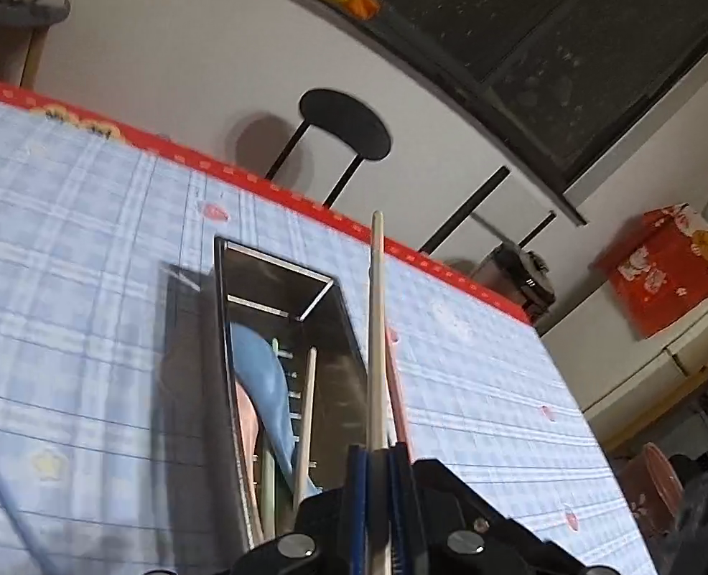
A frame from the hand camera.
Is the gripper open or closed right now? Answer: Closed on a thin stick
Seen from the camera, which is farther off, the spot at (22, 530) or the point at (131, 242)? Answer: point at (131, 242)
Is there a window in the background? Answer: Yes, at the upper right
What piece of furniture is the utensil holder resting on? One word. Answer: Table
